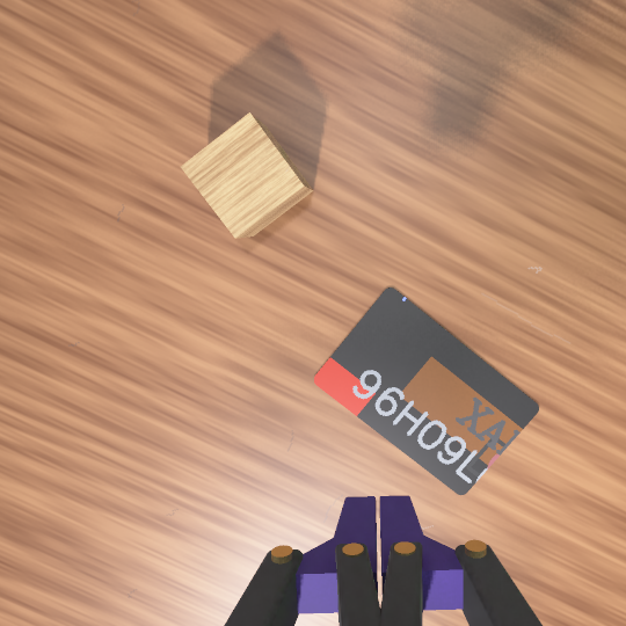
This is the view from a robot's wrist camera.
You point straight at the card seen at (426, 392) after moving 2.2 cm right and 0.1 cm up.
The along-axis distance from the fingertips to the block seen at (247, 177) works out to 7.3 cm.
Looking at the surface at (110, 412) and the surface at (438, 375), the one closer to the robot's fingers is the surface at (438, 375).
To line the gripper up with the block seen at (247, 177) in its own frame, it must move 9.0 cm up.
